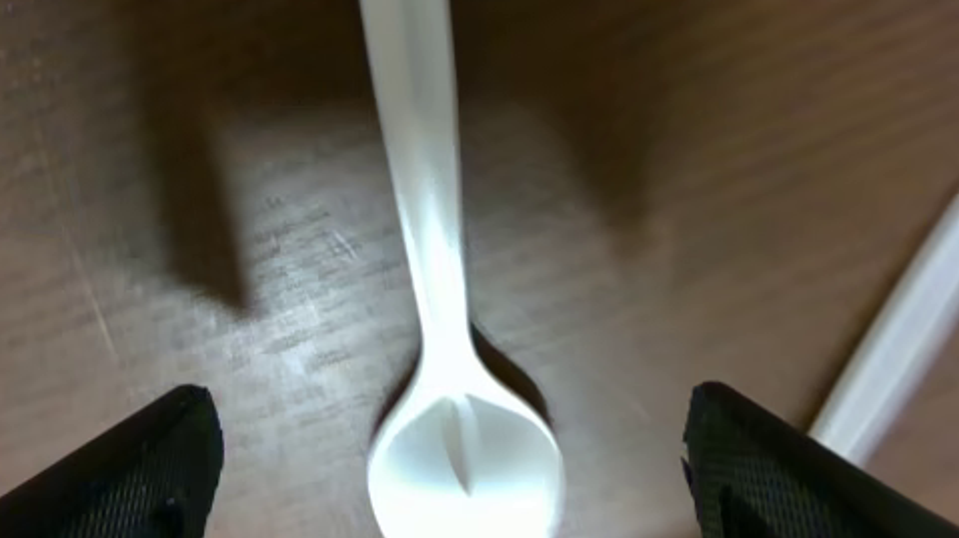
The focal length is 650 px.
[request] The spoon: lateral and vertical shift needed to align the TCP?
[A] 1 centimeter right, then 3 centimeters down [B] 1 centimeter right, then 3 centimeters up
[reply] [A]
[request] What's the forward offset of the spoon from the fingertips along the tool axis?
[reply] 2 centimeters
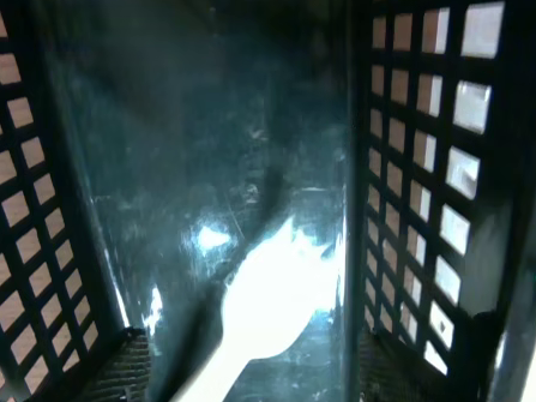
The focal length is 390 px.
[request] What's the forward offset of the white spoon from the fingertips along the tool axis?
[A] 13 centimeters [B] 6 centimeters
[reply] [B]
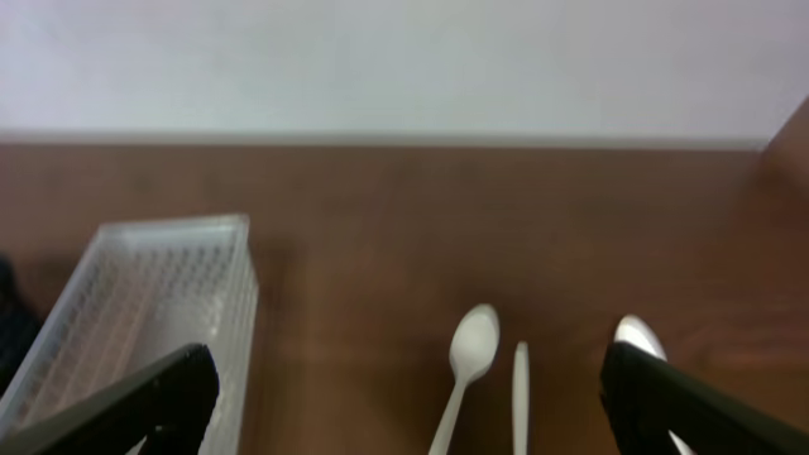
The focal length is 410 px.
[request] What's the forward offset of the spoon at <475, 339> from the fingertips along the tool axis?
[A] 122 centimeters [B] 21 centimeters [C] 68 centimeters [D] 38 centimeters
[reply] [B]
